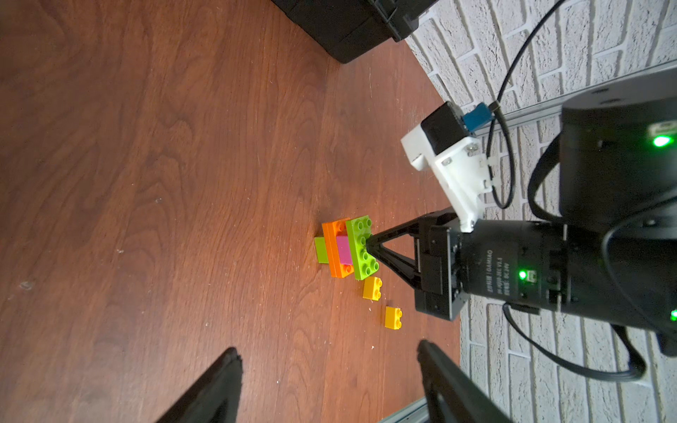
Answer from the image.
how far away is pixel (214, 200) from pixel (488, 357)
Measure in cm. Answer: 77.4
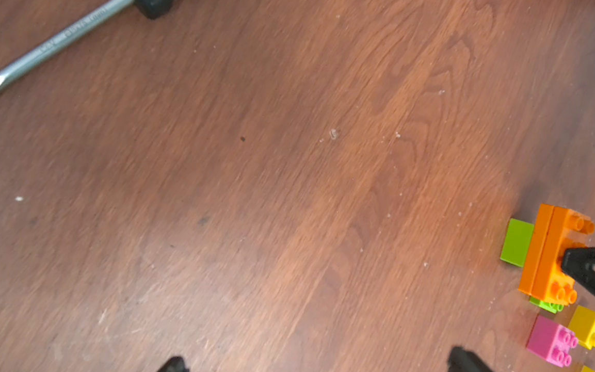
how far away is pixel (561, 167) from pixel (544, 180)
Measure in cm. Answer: 2.5
